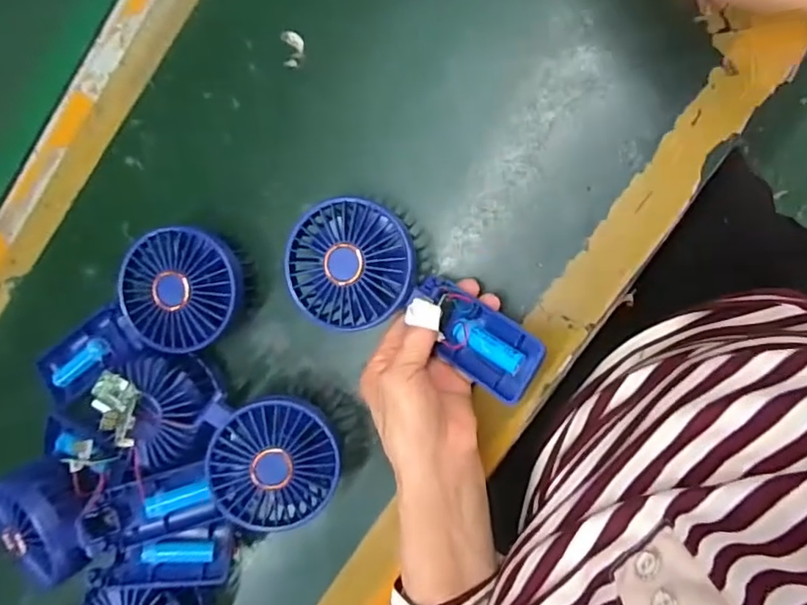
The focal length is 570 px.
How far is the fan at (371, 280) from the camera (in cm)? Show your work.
Edges: (291, 234), (543, 359)
Real span ≈ 18.3 cm
Span in pixels = √((543 - 291)² + (359 - 234)²) = 281 px
Depth = focal length · real span / span in pixels = 570 · 18.3 / 281 = 37.1 cm
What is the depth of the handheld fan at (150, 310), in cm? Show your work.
Edges: (201, 229), (60, 403)
Real span ≈ 16.3 cm
Span in pixels = √((201 - 60)² + (403 - 229)²) = 224 px
Depth = focal length · real span / span in pixels = 570 · 16.3 / 224 = 41.5 cm
